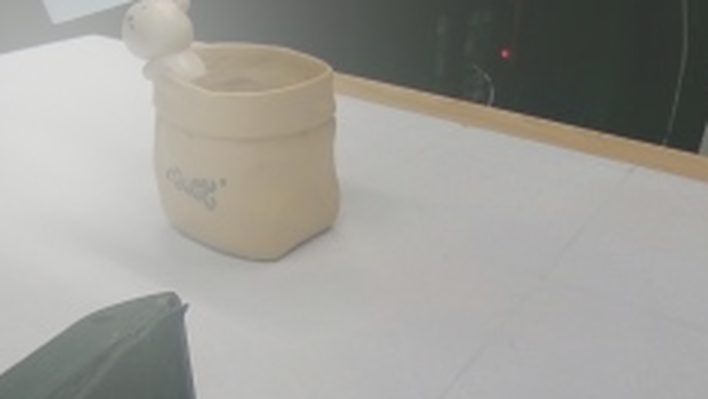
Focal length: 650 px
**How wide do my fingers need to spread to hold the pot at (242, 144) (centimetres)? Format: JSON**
{"answer_cm": 8}

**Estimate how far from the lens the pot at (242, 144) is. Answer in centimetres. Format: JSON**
{"answer_cm": 26}

